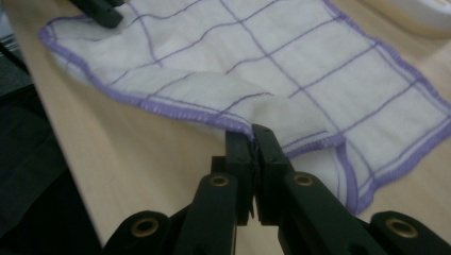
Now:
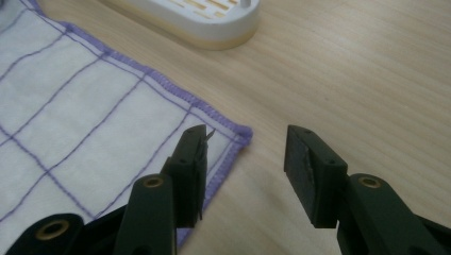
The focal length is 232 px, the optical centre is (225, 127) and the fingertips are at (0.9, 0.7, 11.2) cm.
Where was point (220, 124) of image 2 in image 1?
[438, 102]
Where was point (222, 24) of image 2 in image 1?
out of view
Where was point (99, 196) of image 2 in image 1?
[341, 120]
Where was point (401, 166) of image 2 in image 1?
out of view
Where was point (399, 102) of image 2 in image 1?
out of view
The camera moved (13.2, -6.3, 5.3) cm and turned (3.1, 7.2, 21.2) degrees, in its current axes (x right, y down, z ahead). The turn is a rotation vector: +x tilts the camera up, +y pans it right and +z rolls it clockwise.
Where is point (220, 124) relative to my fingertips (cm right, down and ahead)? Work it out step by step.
Match in image 1: (438, 102)
Lens distortion: small
With the camera's turn undone = (438, 102) rotated by (-3.1, -7.2, -21.2) degrees = (370, 54)
Disparity in x = 370 - 220 = 150 px
Pixels from centre = 370 - 225 = 145 px
Depth = (focal length × move right - pixels from centre × move ahead) / disparity = (232 × 13.2 - 145 × 5.3) / 150 = (3062.4 - 768.5) / 150 = 2293.9 / 150 = 15.3 cm
Right of the camera = (x - centre x) × depth / focal length = (220 - 225) × 15.3 / 232 = -0.3 cm
Down from the camera = (y - centre y) × depth / focal length = (124 - 127) × 15.3 / 232 = -0.2 cm
Offset = (right, down, depth) - fingertips = (-0.3, -0.2, 15.3) - (0.9, 0.7, 11.2) = (-1.2, -0.9, 4.1) cm
Is that point where the fingertips would close? no
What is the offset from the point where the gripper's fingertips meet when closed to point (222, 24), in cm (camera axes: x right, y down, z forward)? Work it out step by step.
Match in image 1: out of view, so can't triangulate
Depth by eye ≈ 15.7 cm
Right of the camera = (x - centre x) × depth / focal length = (222 - 225) × 15.7 / 232 = -0.2 cm
Down from the camera = (y - centre y) × depth / focal length = (24 - 127) × 15.7 / 232 = -7.0 cm
Offset = (right, down, depth) - fingertips = (-0.2, -7.0, 15.7) - (0.9, 0.7, 11.2) = (-1.1, -7.7, 4.5) cm
Is that point where the fingertips would close? no
